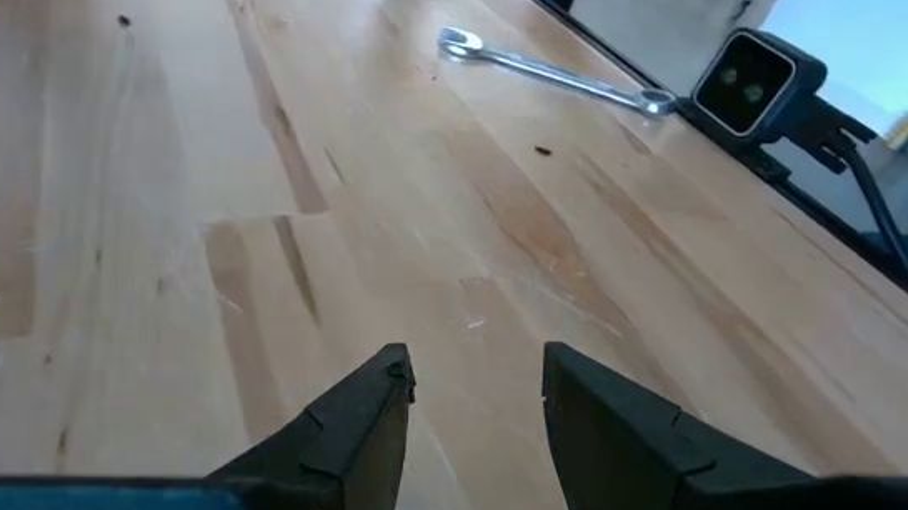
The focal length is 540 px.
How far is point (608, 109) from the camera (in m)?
0.305
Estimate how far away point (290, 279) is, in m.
0.165
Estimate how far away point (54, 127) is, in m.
0.191
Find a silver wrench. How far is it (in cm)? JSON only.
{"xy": [460, 44], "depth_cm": 31.9}
